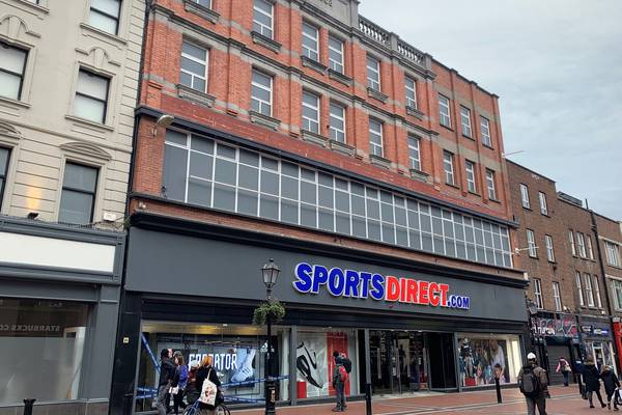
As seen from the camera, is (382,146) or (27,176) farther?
(382,146)

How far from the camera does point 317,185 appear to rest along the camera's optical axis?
1998 cm

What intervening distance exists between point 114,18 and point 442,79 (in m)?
18.7

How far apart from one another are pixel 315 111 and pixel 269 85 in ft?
8.12

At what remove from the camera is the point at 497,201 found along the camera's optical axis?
29.5m

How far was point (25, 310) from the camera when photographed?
1288cm

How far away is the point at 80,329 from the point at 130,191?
4.05 metres

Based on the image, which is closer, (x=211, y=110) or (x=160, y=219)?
(x=160, y=219)

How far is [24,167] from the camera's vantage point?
13.3m

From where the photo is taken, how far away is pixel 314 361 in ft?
60.7

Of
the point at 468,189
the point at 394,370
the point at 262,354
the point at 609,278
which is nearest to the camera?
the point at 262,354

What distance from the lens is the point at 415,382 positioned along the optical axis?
908 inches

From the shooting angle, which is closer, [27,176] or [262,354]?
[27,176]

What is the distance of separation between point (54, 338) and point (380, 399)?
1204cm

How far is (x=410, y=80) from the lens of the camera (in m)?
26.9

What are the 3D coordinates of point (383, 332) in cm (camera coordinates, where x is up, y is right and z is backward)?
(-524, 302, -2139)

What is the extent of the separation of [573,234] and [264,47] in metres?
28.3

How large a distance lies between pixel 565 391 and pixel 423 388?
7040mm

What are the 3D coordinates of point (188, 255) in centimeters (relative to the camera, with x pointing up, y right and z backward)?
(-145, -370, -1538)

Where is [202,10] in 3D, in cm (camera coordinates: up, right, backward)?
(706, -389, -1834)

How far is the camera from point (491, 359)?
25.9 meters

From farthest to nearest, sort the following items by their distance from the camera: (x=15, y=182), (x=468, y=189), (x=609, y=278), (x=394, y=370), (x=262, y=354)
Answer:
(x=609, y=278) > (x=468, y=189) > (x=394, y=370) > (x=262, y=354) > (x=15, y=182)

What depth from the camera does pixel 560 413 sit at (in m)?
15.4
